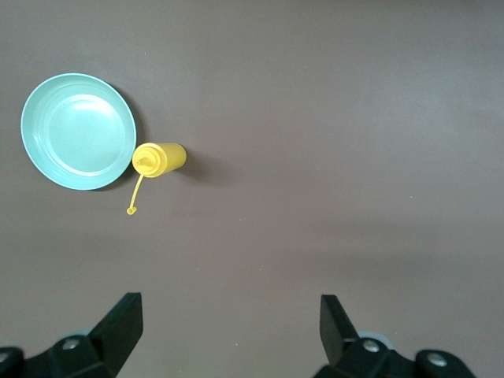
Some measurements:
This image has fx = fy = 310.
The yellow squeeze bottle located at x=154, y=159 lies ahead of the gripper tips, along the gripper axis, by 257 mm.
In the wrist view, the vertical jog that puts the tool tip in line with the yellow squeeze bottle located at x=154, y=159 is 72 mm up.
To center on the yellow squeeze bottle located at x=154, y=159, the arm must translate left.
